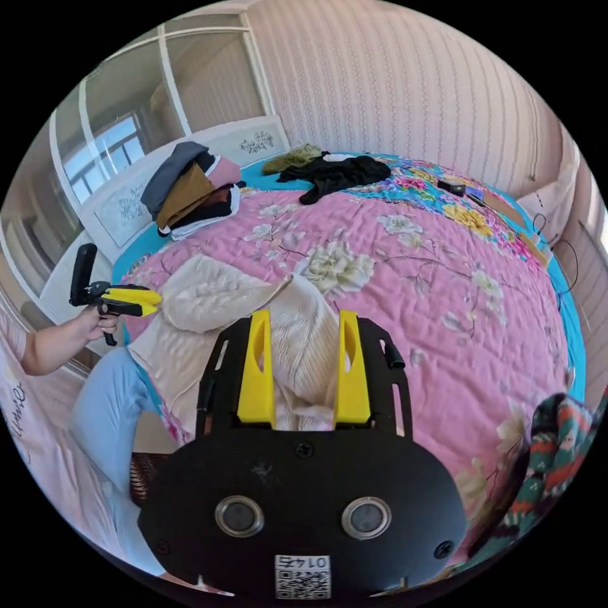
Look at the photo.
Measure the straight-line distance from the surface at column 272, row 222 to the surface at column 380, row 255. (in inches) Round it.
13

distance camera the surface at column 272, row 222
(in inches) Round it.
20

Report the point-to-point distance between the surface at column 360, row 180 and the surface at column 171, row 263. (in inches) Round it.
31

